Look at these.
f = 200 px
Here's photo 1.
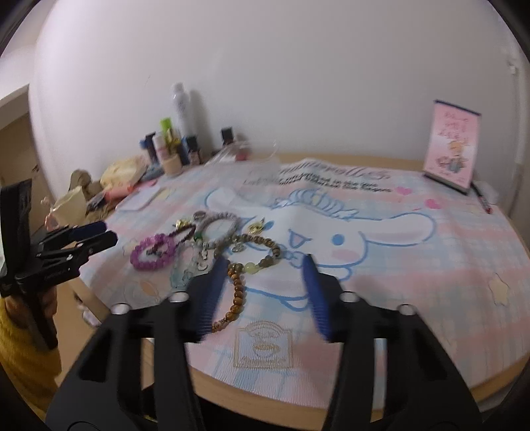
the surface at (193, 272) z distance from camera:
0.21m
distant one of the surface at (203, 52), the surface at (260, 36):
the surface at (203, 52)
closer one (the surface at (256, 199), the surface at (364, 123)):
the surface at (256, 199)
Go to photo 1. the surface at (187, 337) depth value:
0.06m
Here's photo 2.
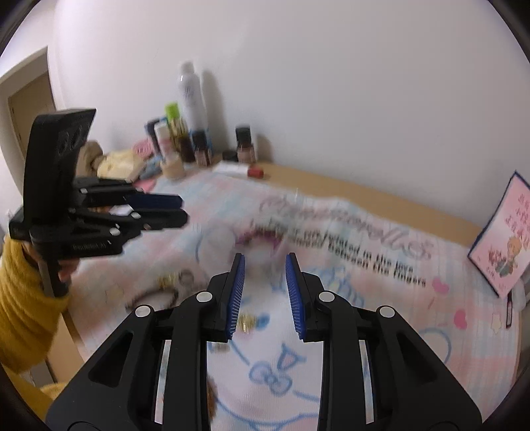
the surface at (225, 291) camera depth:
0.08m
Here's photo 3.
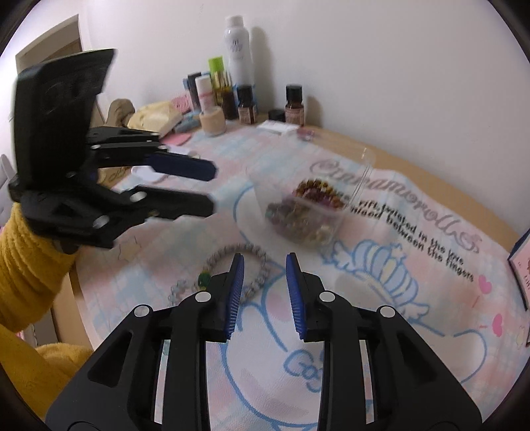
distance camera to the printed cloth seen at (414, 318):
0.13m
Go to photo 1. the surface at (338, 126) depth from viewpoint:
0.43m
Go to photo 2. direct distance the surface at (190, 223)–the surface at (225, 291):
0.24m
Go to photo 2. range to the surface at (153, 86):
0.45m
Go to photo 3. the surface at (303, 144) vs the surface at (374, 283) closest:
the surface at (374, 283)
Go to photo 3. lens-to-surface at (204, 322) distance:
0.07m
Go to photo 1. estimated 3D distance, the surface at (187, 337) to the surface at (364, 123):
0.50m
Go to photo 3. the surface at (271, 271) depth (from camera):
0.18m
